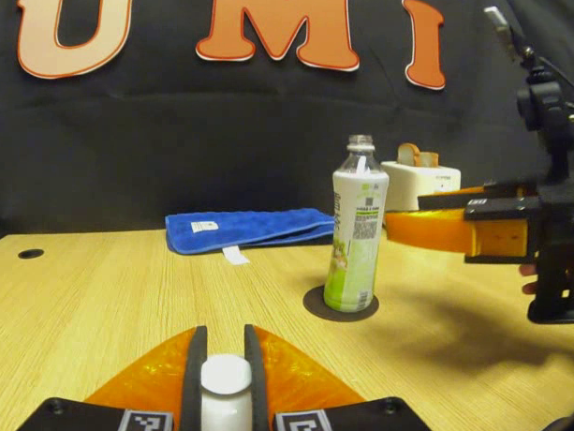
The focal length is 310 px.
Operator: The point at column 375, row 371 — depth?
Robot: 10.0 inches
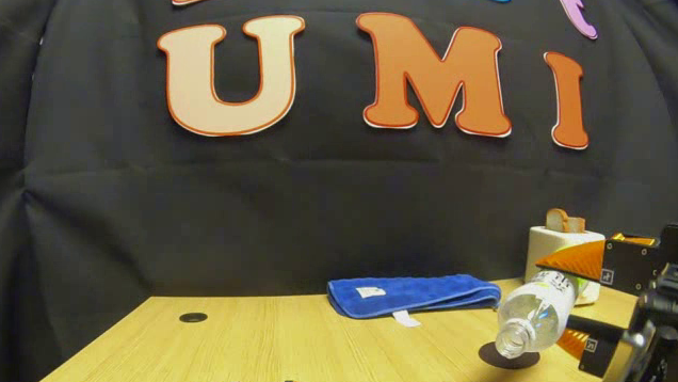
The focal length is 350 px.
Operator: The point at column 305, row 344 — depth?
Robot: 20.1 inches
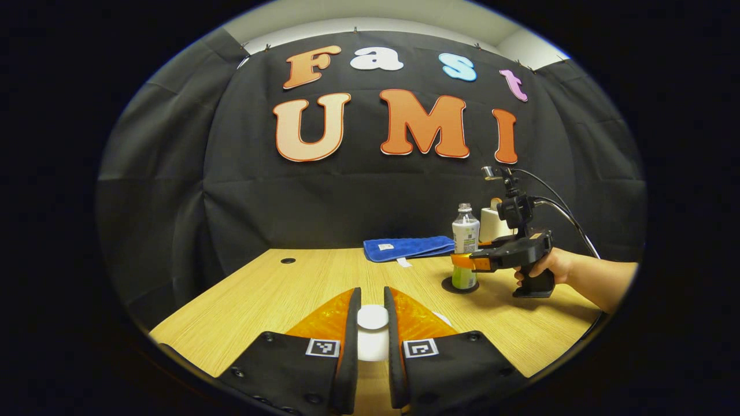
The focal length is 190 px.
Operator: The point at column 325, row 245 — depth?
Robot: 30.0 inches
